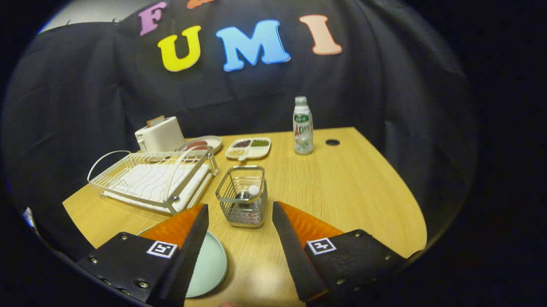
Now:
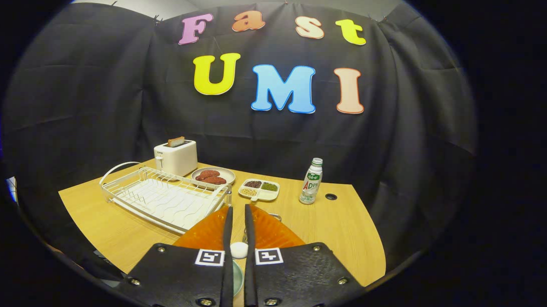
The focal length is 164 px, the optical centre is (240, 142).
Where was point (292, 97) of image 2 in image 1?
[263, 50]
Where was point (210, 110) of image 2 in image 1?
[185, 85]
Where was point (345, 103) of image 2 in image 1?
[320, 45]
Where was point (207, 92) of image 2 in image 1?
[178, 68]
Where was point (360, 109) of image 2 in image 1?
[338, 48]
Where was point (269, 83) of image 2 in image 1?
[235, 42]
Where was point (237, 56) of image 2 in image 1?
[198, 27]
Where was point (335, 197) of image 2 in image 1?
[338, 143]
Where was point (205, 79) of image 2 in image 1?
[173, 57]
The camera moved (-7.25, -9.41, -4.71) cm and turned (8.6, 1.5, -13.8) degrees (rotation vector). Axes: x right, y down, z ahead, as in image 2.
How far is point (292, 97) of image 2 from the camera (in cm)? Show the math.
Same point in image 1: (263, 50)
Lens distortion: too large to triangulate
Depth ≈ 77.1 cm
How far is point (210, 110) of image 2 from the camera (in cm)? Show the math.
Same point in image 1: (185, 85)
Lens distortion: too large to triangulate
Depth ≈ 90.0 cm
